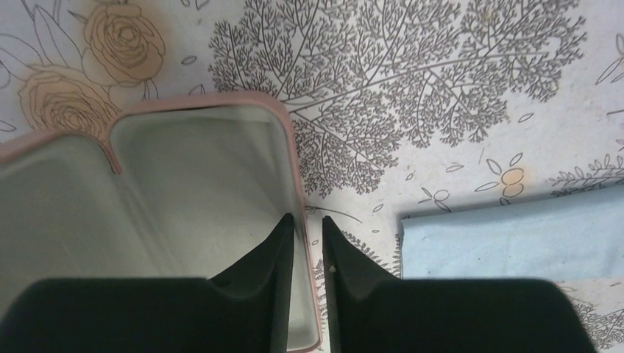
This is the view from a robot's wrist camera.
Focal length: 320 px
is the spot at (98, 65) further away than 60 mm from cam yep
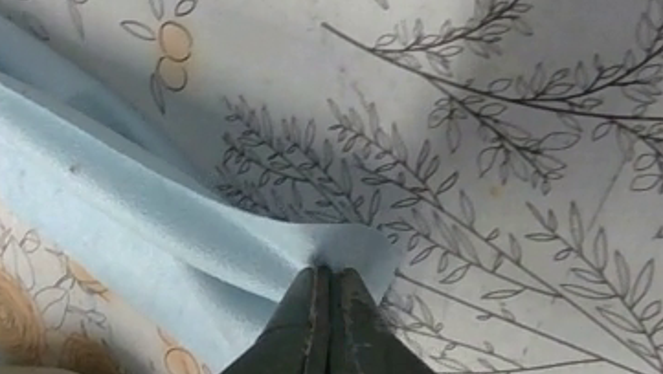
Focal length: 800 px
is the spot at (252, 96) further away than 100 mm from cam yep
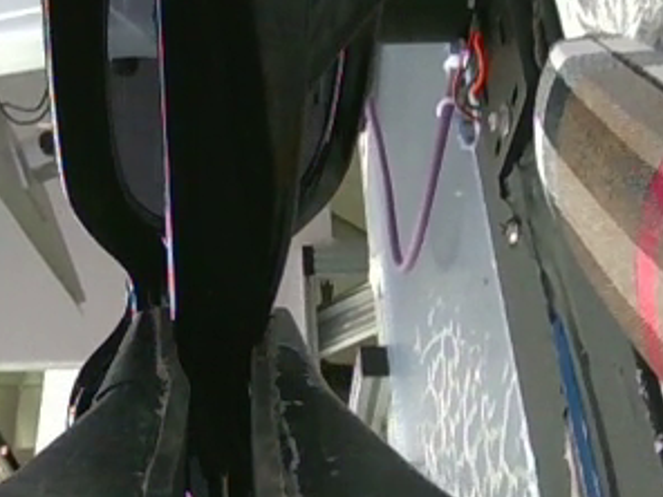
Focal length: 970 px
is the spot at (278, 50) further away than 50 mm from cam yep
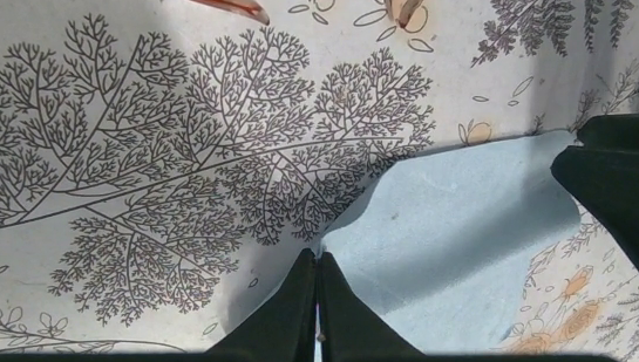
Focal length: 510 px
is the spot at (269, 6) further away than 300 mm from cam nope
